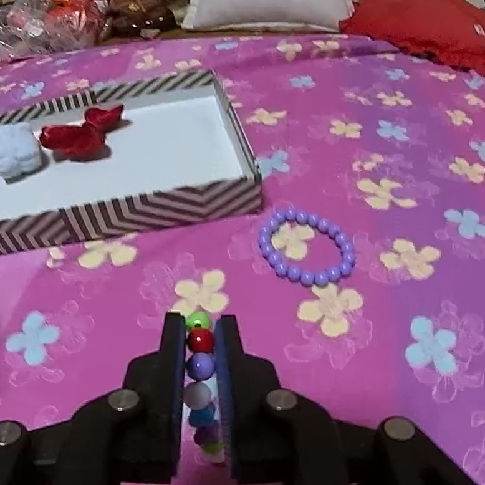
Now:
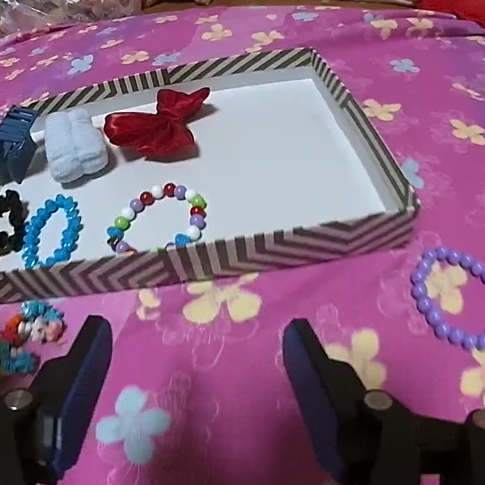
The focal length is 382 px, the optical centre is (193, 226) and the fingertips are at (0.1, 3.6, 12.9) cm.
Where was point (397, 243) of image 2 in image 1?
[250, 208]
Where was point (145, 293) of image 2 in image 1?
[54, 249]
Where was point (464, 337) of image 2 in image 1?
[301, 275]
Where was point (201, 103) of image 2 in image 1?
[118, 118]
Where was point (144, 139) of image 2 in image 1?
[67, 143]
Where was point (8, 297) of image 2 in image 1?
out of view
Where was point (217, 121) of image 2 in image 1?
[130, 132]
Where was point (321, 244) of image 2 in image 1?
[181, 207]
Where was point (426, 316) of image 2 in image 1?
[268, 260]
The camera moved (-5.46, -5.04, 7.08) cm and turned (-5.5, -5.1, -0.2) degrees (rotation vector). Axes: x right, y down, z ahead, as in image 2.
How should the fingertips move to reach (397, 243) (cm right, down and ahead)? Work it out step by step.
In image 1: (250, 208)
Lens distortion: too large to triangulate
Estimated depth: about 20.7 cm
Right of the camera: about 12.3 cm
Down from the camera: about 1.0 cm
From the fingertips = (right, down, depth) - fingertips = (12.3, 1.0, 20.7) - (0.1, 3.6, 12.9) = (12.2, -2.6, 7.8) cm
Between the fingers? no
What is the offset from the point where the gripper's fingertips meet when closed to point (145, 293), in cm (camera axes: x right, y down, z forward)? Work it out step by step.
In image 1: (54, 249)
Lens distortion: small
Without the rotation = (54, 249) rotated by (5.5, 5.1, 0.2) degrees = (92, 212)
Parallax in y = 212 - 293 = -81 px
Pixels from centre = 212 - 226 = -14 px
Depth = (focal length * move down - pixels from centre * move ahead) / parallax = (382 * (-5.04) - (-14) * 7.08) / (-81) = (-1925.28 - (-99.12)) / (-81) = -1826.16 / (-81) = 22.5 cm
Right of the camera = (x - centre x) * depth / focal length = (145 - 193) * 22.5 / 382 = -2.8 cm
Down from the camera = (y - centre y) * depth / focal length = (293 - 226) * 22.5 / 382 = 3.9 cm
From the fingertips = (right, down, depth) - fingertips = (-2.8, 3.9, 22.5) - (0.1, 3.6, 12.9) = (-2.9, 0.3, 9.6) cm
Between the fingers? no
